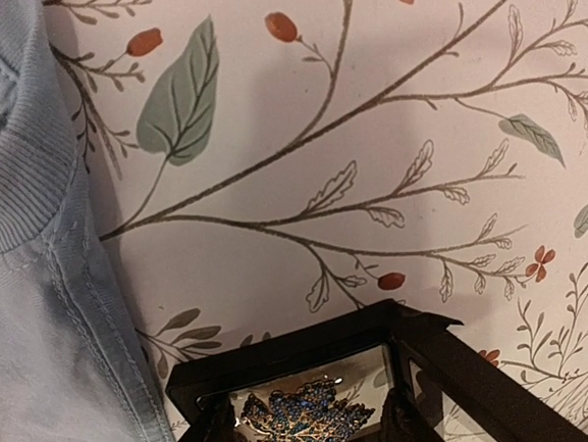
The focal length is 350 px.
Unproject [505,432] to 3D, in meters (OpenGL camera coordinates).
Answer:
(0.037, -0.037, -0.046)

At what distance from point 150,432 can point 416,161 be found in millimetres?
116

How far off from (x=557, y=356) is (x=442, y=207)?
0.382ft

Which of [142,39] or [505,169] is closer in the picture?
[142,39]

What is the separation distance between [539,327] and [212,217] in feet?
0.433

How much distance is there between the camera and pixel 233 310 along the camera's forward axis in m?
0.088

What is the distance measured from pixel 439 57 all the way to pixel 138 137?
7.5 centimetres

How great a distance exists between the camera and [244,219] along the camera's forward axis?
3.19 inches

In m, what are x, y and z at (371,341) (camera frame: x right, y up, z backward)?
(0.020, -0.032, -0.087)

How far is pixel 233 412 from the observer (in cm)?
8.9

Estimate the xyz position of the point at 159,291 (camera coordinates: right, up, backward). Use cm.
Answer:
(-3.5, -1.8, -8.3)

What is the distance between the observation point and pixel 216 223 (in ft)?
0.263

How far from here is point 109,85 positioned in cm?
6.6

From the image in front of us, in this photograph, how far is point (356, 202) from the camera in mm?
84

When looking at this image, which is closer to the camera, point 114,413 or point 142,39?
point 142,39

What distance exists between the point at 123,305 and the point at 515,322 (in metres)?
0.131

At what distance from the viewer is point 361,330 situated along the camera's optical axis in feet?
0.288

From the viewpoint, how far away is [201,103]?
71 mm

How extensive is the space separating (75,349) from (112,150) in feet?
0.167

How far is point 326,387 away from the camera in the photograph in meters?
0.090

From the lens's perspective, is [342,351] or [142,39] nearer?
[142,39]
